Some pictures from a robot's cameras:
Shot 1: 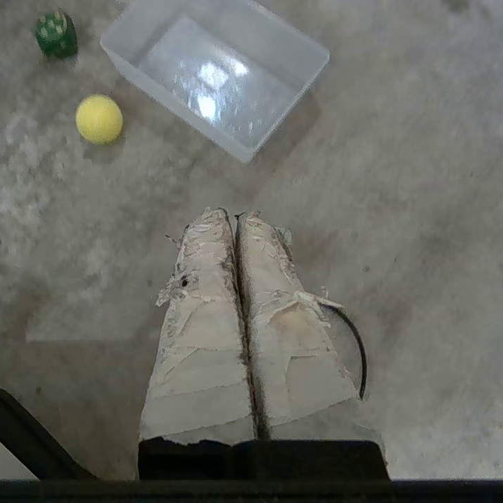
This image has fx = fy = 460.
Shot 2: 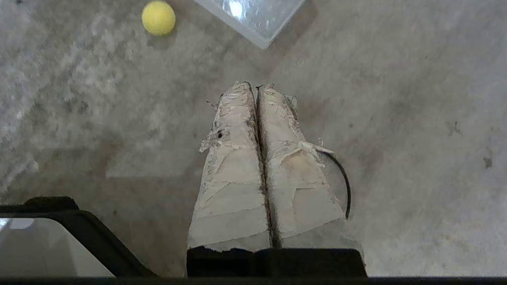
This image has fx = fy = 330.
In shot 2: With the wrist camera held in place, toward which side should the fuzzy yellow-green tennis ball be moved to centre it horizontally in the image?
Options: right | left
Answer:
right
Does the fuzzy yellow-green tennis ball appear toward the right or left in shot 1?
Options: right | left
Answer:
left
